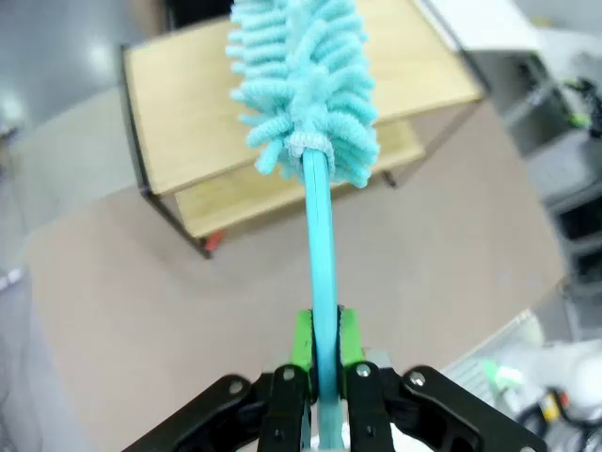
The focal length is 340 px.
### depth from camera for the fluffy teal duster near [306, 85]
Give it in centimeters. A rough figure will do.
13 centimeters.

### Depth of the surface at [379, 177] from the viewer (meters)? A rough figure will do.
0.72 meters.

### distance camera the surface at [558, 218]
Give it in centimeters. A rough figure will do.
173 centimeters.

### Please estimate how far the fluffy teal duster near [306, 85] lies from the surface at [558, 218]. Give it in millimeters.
2259 millimeters.

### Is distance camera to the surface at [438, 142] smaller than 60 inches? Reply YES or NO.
YES.

